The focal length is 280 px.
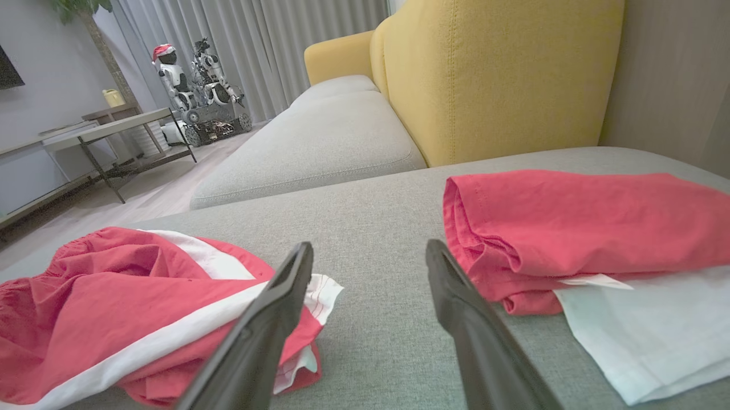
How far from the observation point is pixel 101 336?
0.17 m

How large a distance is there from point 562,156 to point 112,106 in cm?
351.4

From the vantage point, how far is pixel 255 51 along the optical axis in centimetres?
324.2

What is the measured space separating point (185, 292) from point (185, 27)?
13.340ft

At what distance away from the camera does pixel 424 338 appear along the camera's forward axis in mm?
178

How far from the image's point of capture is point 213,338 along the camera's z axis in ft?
0.53

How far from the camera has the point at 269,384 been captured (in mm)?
69

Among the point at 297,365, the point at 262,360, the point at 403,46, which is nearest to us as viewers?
the point at 262,360

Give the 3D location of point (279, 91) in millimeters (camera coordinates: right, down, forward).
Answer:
(-1068, -1694, 3478)

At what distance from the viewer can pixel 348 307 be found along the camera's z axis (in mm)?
207

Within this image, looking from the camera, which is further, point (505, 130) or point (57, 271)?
point (505, 130)

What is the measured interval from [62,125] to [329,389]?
3.22m

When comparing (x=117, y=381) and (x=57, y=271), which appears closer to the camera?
(x=117, y=381)

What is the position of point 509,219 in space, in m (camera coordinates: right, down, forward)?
(0.111, -0.006, 0.214)

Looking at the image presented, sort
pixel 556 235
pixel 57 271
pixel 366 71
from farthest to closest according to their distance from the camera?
pixel 366 71 → pixel 57 271 → pixel 556 235

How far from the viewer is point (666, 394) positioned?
130mm

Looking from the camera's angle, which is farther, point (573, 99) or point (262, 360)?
point (573, 99)

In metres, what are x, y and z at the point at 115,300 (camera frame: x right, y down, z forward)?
(-0.168, 0.050, 0.184)

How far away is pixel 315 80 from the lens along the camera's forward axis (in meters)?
2.71

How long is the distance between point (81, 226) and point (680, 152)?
2.44m

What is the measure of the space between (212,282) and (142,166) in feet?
8.52

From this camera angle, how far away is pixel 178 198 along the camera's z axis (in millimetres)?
1678

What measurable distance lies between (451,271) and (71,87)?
138.20 inches
